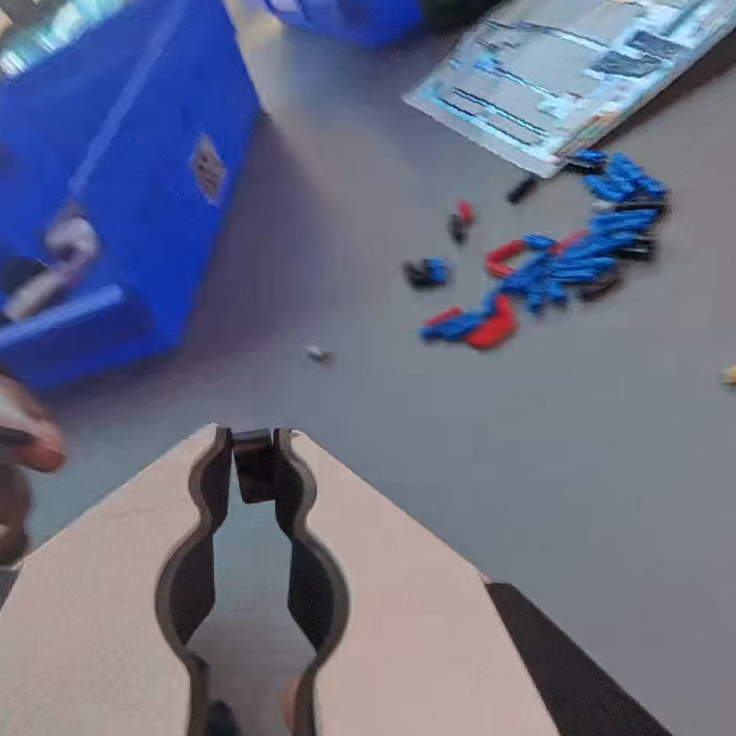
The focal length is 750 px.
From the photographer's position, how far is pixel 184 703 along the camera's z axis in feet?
0.230

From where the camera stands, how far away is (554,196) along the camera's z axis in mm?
366

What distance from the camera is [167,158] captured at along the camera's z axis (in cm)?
43.1

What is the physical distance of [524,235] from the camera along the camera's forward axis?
346mm
